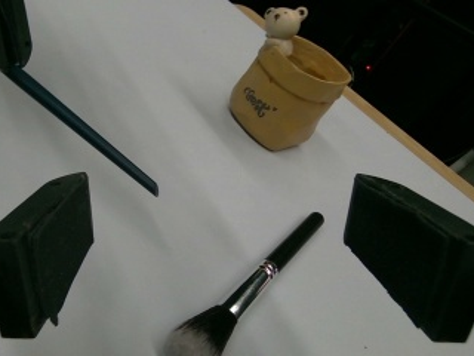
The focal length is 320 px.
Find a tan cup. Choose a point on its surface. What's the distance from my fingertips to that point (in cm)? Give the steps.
Where the fingertips would meet: at (215, 196), depth: about 11.2 cm
Tan cup: at (288, 97), depth: about 25.8 cm
Forward = object depth - fingertip depth = 25.8 - 11.2 = 14.6 cm
Right of the fingertips: about 7.0 cm
Down from the fingertips: about -7.1 cm
Straight-line distance = sqrt(forward^2 + right^2 + down^2) = sqrt(14.6^2 + 7.0^2 + (-7.1)^2) = 17.7 cm
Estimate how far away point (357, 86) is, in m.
1.827
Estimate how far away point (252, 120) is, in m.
0.288
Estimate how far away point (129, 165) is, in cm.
16.3
